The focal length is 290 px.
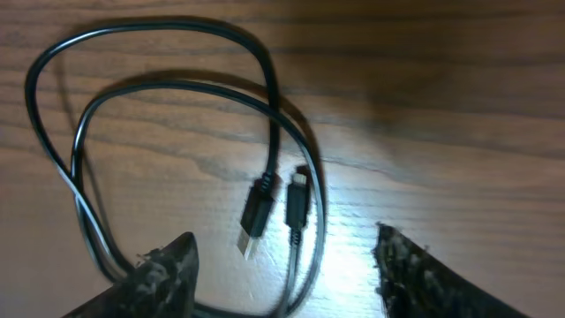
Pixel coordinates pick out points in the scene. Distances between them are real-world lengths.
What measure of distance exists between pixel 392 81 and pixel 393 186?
48 mm

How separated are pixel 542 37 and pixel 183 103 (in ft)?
0.50

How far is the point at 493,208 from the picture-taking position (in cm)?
12.6

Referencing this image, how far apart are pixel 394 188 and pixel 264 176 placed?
0.06m

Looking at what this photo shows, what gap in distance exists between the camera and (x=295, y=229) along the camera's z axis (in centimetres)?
14.5

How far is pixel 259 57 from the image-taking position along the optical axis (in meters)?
0.13

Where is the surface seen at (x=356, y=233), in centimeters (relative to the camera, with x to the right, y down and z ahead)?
(3.9, 3.8, 14.5)

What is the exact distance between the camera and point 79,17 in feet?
0.47

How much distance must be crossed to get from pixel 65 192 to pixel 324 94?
0.563ft

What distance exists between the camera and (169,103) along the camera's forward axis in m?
0.15

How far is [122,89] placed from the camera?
0.485 feet

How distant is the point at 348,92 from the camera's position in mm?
126

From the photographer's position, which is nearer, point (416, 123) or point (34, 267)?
point (416, 123)

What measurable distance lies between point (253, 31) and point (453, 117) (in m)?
0.09

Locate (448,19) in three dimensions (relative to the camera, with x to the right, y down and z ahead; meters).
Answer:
(0.065, -0.053, 0.110)

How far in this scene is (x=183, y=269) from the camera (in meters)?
0.09

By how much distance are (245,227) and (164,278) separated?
7.9 cm

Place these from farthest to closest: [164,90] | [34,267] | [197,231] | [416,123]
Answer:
1. [34,267]
2. [197,231]
3. [164,90]
4. [416,123]

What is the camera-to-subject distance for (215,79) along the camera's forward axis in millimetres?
137

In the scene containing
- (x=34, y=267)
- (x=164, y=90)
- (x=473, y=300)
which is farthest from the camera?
(x=34, y=267)

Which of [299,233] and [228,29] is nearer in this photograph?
[228,29]

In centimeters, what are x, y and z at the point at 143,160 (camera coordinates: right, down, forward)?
(-7.6, 0.1, 16.0)
